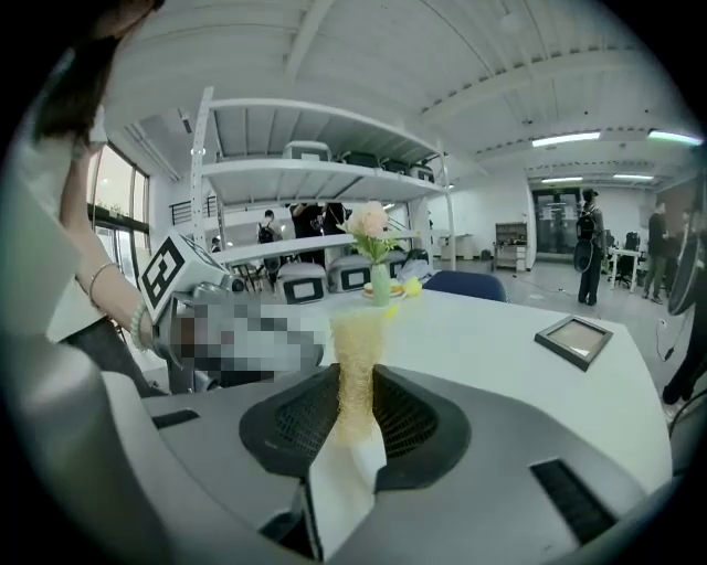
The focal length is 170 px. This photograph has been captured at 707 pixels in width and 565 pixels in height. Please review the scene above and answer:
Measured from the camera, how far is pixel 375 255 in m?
0.460

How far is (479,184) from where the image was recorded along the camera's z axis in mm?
3778

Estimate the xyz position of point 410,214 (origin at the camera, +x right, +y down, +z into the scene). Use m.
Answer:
(0.680, -0.894, 1.987)

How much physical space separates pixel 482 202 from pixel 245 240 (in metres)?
6.789

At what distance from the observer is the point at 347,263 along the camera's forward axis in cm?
120.6

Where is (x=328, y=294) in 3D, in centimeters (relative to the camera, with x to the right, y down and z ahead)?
(-18.8, 6.4, 108.9)

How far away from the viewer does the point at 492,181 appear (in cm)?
349.5

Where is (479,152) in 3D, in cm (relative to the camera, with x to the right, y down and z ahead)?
(283.4, -304.6, 272.5)

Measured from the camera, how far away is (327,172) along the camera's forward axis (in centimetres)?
91.5

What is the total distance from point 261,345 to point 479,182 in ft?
19.565

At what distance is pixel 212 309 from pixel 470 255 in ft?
18.144

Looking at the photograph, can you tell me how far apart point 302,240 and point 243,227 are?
445.9cm

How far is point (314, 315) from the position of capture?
0.492 metres

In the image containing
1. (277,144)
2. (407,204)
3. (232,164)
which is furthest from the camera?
(407,204)

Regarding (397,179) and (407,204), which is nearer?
(397,179)

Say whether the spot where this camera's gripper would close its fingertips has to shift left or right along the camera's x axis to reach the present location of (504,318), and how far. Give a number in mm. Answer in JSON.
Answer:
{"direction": "right", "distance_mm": 344}

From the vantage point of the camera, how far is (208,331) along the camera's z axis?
0.104 meters

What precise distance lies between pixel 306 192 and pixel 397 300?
1179mm

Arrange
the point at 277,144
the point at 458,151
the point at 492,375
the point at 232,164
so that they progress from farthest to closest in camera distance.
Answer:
the point at 458,151
the point at 277,144
the point at 232,164
the point at 492,375

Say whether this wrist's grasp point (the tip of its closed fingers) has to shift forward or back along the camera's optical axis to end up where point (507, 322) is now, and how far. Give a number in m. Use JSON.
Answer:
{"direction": "forward", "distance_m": 0.179}

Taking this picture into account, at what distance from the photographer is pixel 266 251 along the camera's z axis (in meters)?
0.752

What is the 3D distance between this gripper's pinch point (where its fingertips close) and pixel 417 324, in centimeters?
29.5

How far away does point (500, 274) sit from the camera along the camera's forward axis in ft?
10.862

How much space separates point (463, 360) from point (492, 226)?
17.518 feet

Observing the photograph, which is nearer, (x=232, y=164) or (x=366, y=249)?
(x=366, y=249)

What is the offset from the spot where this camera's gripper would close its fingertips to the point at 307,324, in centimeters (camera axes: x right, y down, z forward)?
(-12.2, 5.3, 31.4)
